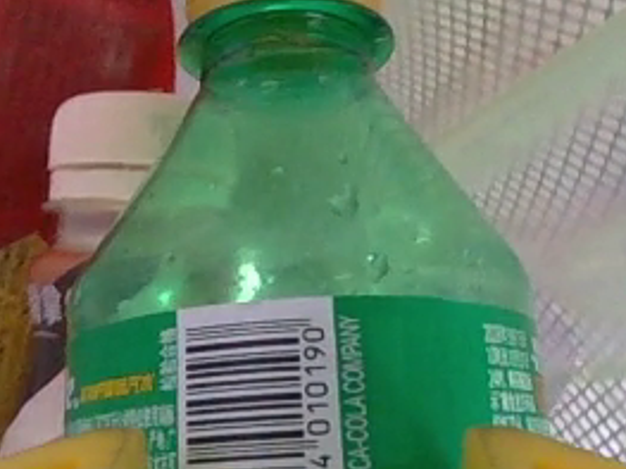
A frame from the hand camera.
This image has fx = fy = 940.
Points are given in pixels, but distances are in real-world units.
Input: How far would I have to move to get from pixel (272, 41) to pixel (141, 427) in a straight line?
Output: Just about 0.044 m.
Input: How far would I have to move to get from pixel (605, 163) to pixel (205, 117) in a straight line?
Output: Just about 0.055 m.
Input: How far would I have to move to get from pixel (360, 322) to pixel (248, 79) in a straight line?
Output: Just about 0.033 m.
